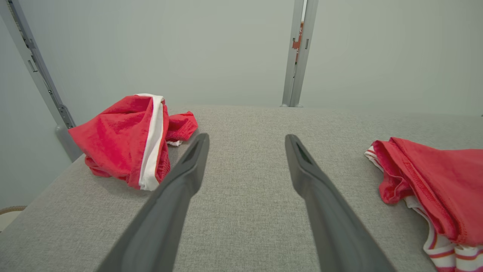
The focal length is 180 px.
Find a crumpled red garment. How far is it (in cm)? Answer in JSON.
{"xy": [113, 136], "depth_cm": 24.9}
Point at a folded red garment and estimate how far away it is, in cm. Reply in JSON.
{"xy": [441, 177], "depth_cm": 20.6}
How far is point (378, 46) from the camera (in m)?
0.670
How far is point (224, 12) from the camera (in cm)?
62.6
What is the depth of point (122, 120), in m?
0.255
